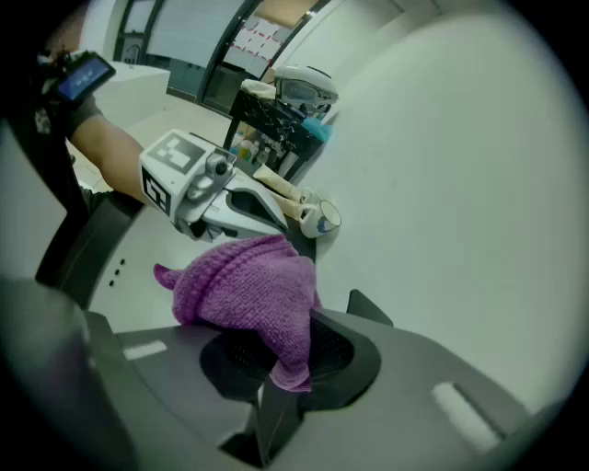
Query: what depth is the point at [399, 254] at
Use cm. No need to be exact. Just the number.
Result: 20
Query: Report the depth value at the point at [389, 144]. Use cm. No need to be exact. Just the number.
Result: 30
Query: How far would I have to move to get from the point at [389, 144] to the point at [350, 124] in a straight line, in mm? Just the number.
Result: 398
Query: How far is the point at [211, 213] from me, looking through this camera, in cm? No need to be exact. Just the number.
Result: 16
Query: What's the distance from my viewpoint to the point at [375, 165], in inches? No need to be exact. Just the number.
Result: 13
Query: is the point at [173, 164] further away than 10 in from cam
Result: no
